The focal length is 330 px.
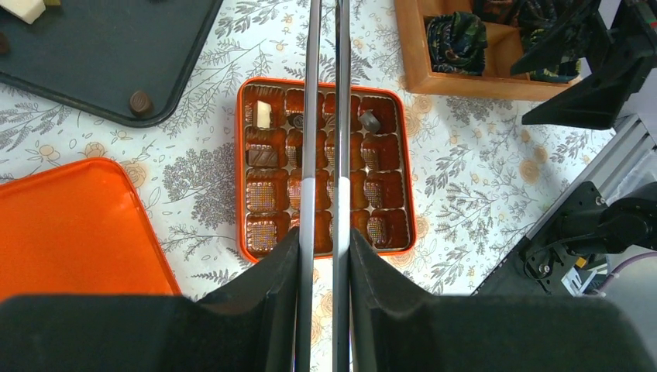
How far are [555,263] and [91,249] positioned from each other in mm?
577

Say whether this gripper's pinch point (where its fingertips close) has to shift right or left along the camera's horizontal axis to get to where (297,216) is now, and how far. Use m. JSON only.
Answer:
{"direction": "left", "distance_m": 0.030}

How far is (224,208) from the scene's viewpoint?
35.5 cm

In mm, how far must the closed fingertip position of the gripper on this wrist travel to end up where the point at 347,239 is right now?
33

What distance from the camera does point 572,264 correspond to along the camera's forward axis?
1.624ft

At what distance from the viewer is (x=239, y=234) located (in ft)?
1.09

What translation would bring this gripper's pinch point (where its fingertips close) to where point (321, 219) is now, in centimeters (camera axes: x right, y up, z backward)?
(-0.7, -1.3, -19.9)

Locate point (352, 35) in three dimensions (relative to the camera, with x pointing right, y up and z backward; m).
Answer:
(0.031, 0.209, -0.448)

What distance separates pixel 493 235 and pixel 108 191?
0.47 metres

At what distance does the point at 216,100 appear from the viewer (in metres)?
0.37

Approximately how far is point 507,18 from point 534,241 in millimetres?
324

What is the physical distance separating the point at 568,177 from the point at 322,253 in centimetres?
45.4

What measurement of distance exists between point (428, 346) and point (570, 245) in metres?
0.56

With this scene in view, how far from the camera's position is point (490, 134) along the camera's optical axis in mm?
498

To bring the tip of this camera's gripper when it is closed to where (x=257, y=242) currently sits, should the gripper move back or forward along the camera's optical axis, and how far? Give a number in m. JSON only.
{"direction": "forward", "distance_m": 0.202}

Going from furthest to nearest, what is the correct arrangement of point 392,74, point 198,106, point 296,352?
point 392,74
point 198,106
point 296,352

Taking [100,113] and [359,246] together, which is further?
[100,113]

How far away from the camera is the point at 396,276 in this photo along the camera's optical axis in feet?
0.29

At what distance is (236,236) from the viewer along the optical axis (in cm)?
35.0

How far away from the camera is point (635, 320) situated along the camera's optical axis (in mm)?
525

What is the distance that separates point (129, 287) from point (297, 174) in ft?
0.63

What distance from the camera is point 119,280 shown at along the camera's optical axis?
12.17 inches

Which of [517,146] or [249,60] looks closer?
[249,60]

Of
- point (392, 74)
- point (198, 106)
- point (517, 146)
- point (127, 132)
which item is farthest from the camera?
point (517, 146)

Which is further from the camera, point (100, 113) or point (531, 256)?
point (531, 256)

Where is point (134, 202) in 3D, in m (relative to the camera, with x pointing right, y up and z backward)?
(-0.192, -0.013, -0.324)

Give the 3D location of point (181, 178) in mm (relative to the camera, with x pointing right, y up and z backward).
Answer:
(-155, 11, -346)
